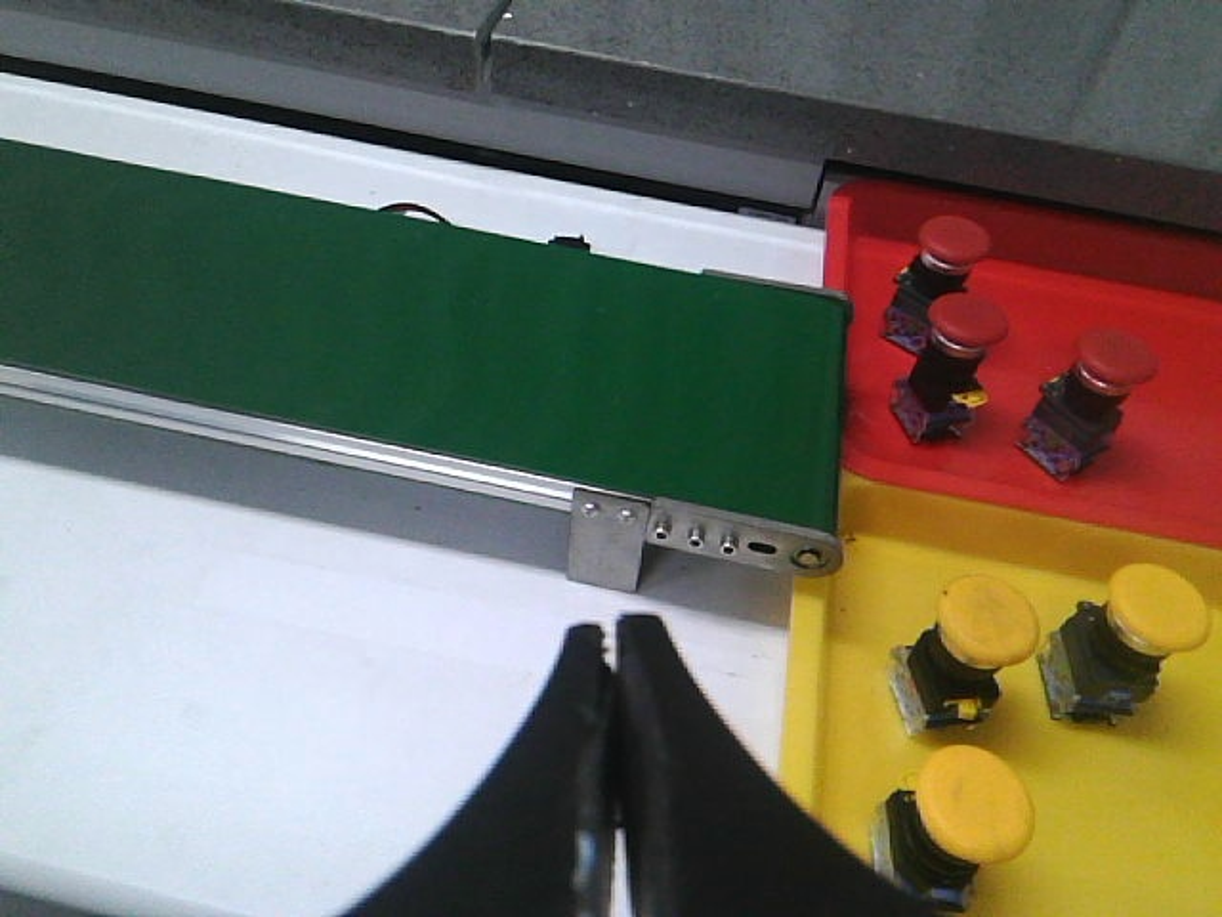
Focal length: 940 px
(1) Moving the red button at (957,239) and the yellow button at (974,803) only sideways so that one eclipses the other as seen from the camera, which gets eclipsed, the red button at (957,239) or the yellow button at (974,803)?
A. the yellow button B. the red button
Solution: B
(2) To tow the red button at (957,239) further from the centre of the photo, which side of it should the rope be tied to, right or left?
A. left B. right
Solution: B
(3) Suppose the image is mirrored across its vertical midline. Is the red button at (957,239) then right or left of centre?
A. left B. right
Solution: A
(4) If the red tray at (1066,276) were pushed directly away from the centre of the photo, which way would it move in the image, left or right?
A. left B. right
Solution: B
(5) Would a stick that only spans the distance from the camera to the yellow button at (974,803) be long enough to touch the red button at (957,239) from the camera?
A. yes B. no
Solution: B
(6) Suppose a robot must pull the yellow tray at (1127,793), not push it, so it lines up with the image centre. Which side of the yellow tray at (1127,793) should the gripper hold, left or right?
A. right B. left
Solution: B
